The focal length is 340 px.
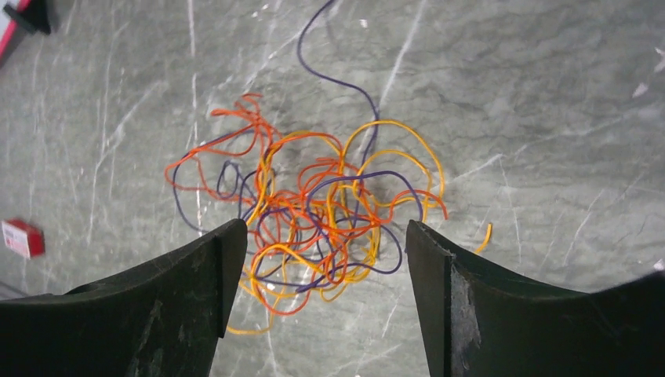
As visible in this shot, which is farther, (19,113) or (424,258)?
(19,113)

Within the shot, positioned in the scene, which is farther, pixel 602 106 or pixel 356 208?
pixel 356 208

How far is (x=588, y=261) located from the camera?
196 millimetres

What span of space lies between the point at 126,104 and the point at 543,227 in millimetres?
388

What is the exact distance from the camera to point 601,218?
0.621ft

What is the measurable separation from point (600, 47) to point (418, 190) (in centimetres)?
12.5

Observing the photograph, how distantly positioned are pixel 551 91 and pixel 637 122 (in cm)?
4.4

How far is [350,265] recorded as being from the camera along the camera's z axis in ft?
0.852

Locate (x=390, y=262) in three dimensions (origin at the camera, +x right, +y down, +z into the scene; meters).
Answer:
(0.038, 0.055, 0.249)

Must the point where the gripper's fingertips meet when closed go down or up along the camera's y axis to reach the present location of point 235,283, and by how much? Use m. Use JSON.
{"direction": "down", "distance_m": 0.020}

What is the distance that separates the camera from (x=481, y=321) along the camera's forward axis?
0.241 feet

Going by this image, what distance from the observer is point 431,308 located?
0.110m

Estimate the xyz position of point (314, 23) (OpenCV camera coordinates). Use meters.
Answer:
(-0.017, -0.118, 0.245)

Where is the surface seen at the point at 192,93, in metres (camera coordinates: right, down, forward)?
(-0.133, -0.085, 0.307)

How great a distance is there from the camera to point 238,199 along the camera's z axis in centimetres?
30.2

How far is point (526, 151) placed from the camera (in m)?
0.201

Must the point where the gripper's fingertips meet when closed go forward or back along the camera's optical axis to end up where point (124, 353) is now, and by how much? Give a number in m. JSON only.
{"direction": "back", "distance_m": 0.084}

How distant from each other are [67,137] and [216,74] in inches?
10.00

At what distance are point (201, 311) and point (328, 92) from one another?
7.30 inches

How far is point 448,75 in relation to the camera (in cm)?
21.2

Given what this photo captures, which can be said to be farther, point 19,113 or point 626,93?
point 19,113

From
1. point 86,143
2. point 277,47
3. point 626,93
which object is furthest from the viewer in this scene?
point 86,143

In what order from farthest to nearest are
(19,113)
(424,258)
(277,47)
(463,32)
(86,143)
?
(19,113) > (86,143) > (277,47) > (463,32) > (424,258)

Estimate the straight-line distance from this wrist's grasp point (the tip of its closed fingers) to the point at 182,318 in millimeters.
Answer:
71

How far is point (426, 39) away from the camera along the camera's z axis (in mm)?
215

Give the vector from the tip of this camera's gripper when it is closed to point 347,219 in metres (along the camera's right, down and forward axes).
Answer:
(0.013, 0.006, 0.106)

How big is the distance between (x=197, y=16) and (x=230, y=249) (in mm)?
248
